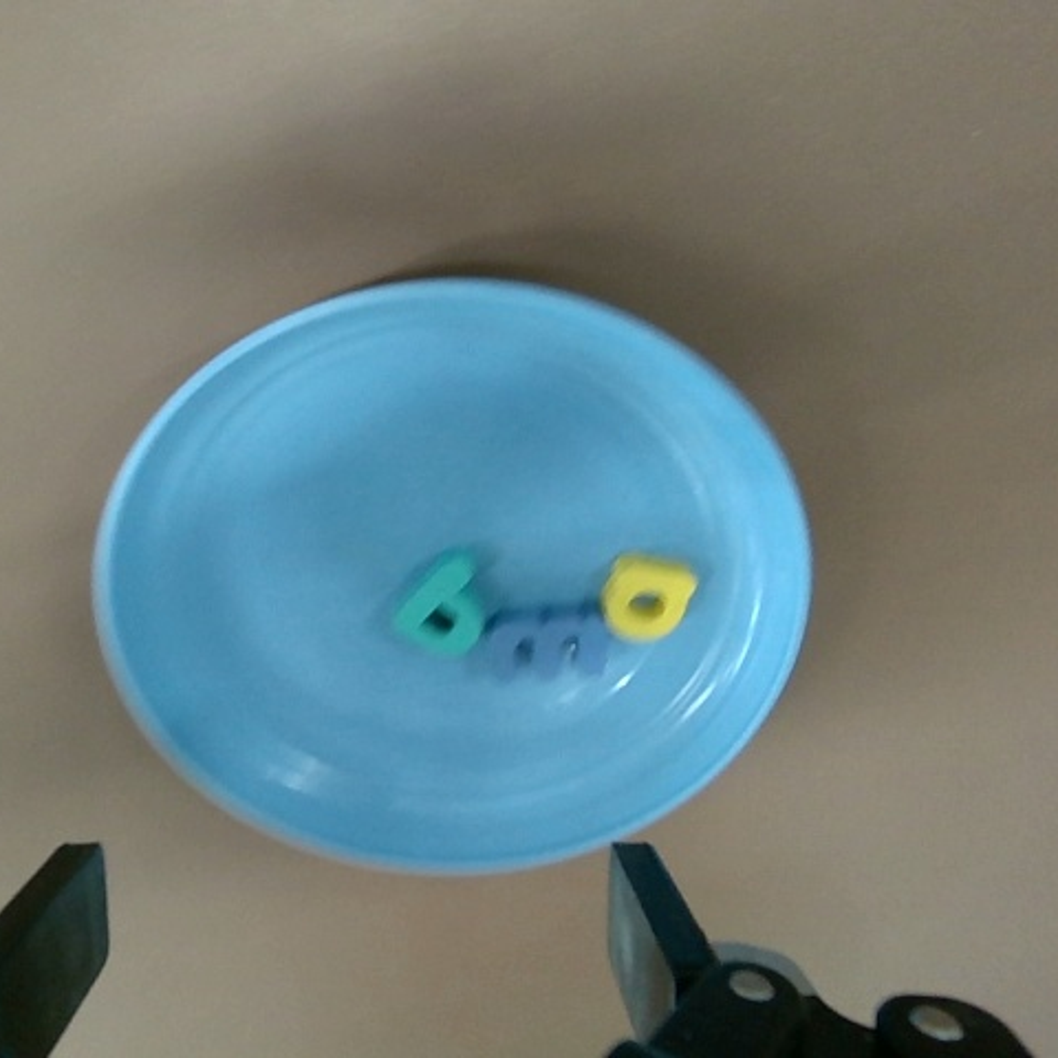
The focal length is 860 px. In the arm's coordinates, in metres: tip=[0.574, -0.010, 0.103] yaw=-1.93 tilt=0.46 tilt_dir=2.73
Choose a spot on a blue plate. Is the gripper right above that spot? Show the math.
Blue plate: at (400, 424)
Where the gripper would land: (387, 567)
Error right in the image ≈ 0.006 m
Error up in the image ≈ 0.045 m
Image right, in the arm's axes = (cos(yaw), sin(yaw)) = (cos(-1.93), sin(-1.93)) = (-0.352, -0.936)
Image up, in the arm's axes = (-sin(yaw), cos(yaw)) = (0.936, -0.352)
Move = error right · image right + error up · image up = 0.006 · (-0.352, -0.936) + 0.045 · (0.936, -0.352) = (0.040, -0.021) m
New position = tip + move = (0.574, -0.010) + (0.040, -0.021) = (0.614, -0.031) m
Distance to move = √(0.040² + (-0.021)²) = 0.045 m
Lined up (within 0.02 m)? 0.045 ≥ 0.02, so no
